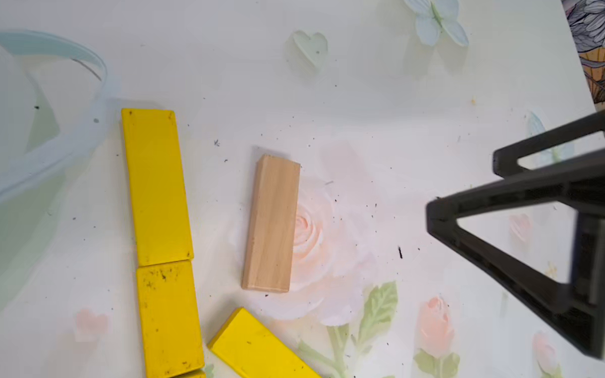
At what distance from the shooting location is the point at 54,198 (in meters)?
0.20

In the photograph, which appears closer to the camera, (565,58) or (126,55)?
(126,55)

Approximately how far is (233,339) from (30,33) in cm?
20.6

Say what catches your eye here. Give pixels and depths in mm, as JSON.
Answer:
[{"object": "yellow stem", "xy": [159, 186], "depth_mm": 216}]

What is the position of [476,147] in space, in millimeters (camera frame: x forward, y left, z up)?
(366, -195, 43)

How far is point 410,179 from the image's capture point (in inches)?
12.28

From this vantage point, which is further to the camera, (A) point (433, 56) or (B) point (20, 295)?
(A) point (433, 56)

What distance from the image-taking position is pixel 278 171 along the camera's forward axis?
0.26 meters

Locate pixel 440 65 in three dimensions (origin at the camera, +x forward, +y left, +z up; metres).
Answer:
(0.387, -0.159, 0.130)

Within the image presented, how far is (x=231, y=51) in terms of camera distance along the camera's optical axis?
0.28m

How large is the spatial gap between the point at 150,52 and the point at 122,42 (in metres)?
0.02

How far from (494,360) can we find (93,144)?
1.176ft

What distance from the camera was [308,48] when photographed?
308 mm

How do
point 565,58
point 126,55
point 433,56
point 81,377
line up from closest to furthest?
point 81,377, point 126,55, point 433,56, point 565,58

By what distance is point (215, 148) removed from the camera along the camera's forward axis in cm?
24.7

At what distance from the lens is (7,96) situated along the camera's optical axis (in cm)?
21.0

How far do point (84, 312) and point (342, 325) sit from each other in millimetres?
160

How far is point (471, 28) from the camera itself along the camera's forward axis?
439mm
